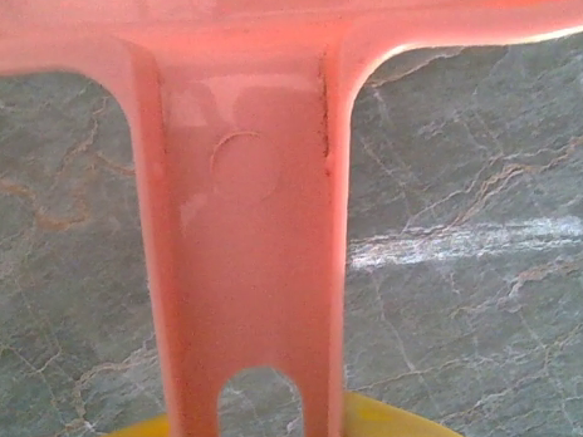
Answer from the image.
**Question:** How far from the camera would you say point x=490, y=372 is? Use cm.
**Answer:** 14.2 cm from the camera.

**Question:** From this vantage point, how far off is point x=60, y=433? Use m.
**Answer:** Roughly 0.139 m from the viewpoint.

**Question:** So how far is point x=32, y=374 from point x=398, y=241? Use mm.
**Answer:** Close to 108 mm.

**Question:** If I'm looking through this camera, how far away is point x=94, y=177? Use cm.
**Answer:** Roughly 12.0 cm from the viewpoint.

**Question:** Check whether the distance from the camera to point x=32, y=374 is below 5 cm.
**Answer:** no

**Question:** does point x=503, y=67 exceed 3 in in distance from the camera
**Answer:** yes

